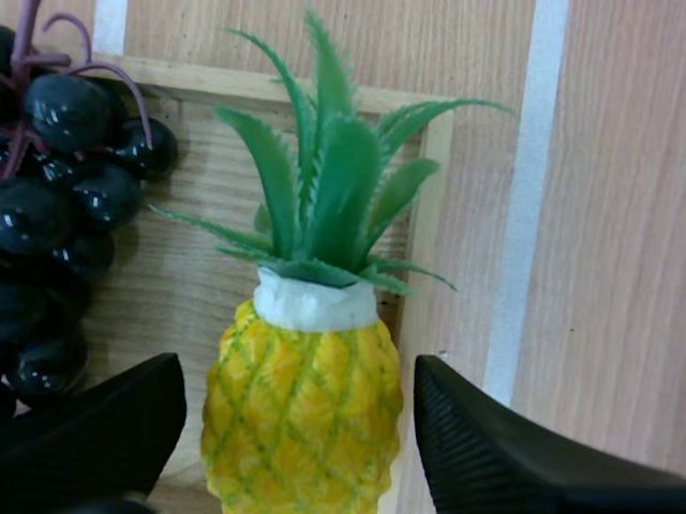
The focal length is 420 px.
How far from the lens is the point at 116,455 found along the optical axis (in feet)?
0.274

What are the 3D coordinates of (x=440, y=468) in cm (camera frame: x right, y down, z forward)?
(2.1, 4.6, 9.2)

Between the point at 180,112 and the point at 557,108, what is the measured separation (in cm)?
13.7

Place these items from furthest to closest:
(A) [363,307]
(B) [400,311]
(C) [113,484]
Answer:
1. (B) [400,311]
2. (A) [363,307]
3. (C) [113,484]

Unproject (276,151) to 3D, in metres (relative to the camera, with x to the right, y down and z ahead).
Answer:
(-0.015, -0.024, 0.091)

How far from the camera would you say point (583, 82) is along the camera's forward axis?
5.91 inches

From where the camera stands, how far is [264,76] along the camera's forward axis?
0.430ft

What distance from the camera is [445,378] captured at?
0.323ft

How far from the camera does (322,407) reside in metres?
0.096

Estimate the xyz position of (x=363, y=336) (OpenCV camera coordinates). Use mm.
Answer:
(5, 19, 103)

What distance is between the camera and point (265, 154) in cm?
9.2

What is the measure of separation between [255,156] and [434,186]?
0.204 feet

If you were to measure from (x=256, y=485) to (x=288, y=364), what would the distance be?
0.030 metres

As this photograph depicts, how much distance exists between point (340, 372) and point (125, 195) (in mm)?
85

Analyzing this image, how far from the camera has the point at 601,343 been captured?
157mm

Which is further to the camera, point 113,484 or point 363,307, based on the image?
point 363,307

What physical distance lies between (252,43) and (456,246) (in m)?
0.108

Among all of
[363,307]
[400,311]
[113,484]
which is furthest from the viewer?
[400,311]

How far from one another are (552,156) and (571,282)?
4.8 cm

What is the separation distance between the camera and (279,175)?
0.306 feet

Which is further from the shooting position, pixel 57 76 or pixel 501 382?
pixel 501 382

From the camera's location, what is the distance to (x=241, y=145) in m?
0.148

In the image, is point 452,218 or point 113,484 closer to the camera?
point 113,484
